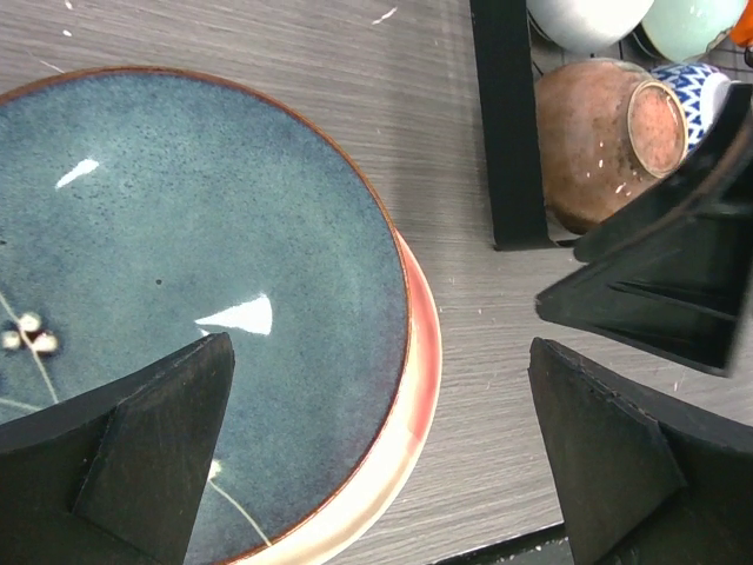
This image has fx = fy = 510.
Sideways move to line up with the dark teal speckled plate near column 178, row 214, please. 3.6 inches left.
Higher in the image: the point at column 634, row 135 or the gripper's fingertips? The point at column 634, row 135.
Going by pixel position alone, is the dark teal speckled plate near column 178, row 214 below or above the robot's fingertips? Above.
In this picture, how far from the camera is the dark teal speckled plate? 8.9 inches.
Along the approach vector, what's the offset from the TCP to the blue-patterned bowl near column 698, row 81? 11.7 inches.
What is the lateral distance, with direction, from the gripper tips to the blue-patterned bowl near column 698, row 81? 9.9 inches right.
